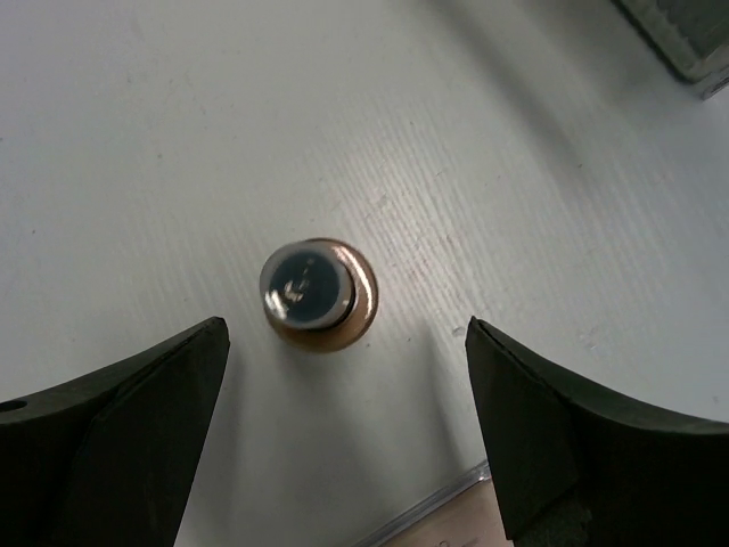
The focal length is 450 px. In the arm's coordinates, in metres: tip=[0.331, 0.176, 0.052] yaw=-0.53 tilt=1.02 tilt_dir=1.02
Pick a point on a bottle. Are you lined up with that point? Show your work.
Bottle: pixel (316, 291)
Where the gripper would land if lowered straight down: (346, 329)
Error right in the image ≈ -0.007 m
Error up in the image ≈ 0.008 m
Image right, in the arm's axes = (cos(yaw), sin(yaw)) = (cos(-0.53), sin(-0.53)) = (0.863, -0.506)
Image up, in the arm's axes = (-sin(yaw), cos(yaw)) = (0.506, 0.863)
Move = error right × image right + error up × image up = -0.007 × (0.863, -0.506) + 0.008 × (0.506, 0.863) = (-0.002, 0.010) m
New position = tip + move = (0.331, 0.176) + (-0.002, 0.010) = (0.329, 0.186) m
Length of the move = √((-0.002)² + 0.010²) = 0.010 m
Lined up (within 0.02 m)? 0.010 < 0.02, so yes
